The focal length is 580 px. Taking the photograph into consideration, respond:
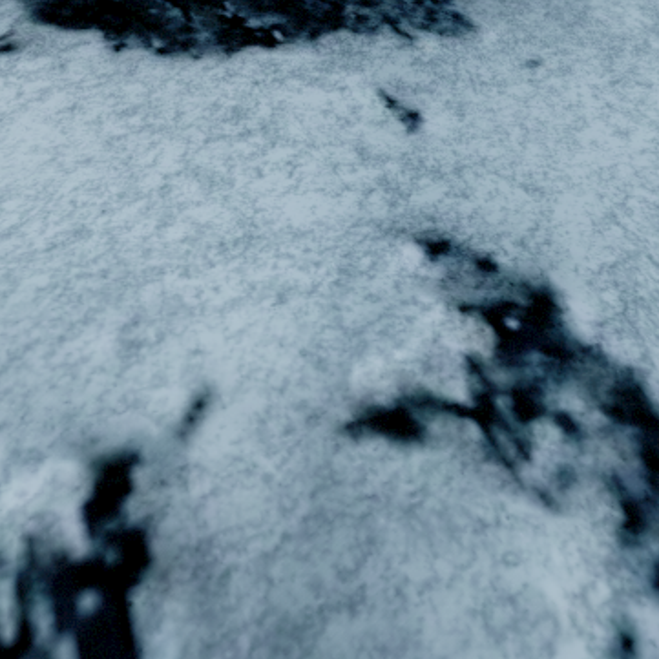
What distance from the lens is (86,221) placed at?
849 millimetres

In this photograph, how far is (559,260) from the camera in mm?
968

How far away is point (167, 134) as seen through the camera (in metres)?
1.02

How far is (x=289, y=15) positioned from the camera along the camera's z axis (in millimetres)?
1327

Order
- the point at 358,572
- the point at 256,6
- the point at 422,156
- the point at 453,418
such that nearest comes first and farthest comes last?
the point at 358,572, the point at 453,418, the point at 422,156, the point at 256,6

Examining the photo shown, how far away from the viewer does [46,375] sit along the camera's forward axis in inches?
26.9

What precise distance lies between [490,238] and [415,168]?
20cm

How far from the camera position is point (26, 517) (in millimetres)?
587

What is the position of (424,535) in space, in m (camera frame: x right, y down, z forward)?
(0.09, 0.21, 0.65)

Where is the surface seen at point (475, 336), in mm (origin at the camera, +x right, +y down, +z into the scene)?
(195, 3, 833)

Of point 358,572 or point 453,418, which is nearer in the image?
point 358,572

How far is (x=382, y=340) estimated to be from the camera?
80 centimetres

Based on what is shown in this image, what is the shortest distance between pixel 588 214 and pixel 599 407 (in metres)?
0.41

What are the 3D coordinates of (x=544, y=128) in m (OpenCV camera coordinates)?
(0.45, -0.43, 1.23)

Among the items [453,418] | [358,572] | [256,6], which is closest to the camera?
[358,572]

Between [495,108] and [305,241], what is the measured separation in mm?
635

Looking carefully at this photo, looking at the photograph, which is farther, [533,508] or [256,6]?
[256,6]

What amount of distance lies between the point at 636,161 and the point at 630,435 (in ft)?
2.20

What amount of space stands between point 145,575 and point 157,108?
82 centimetres

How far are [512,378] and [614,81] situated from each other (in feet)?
3.36

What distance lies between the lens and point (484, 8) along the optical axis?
1.57 meters

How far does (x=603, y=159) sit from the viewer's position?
3.90 ft

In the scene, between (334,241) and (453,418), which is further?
(334,241)
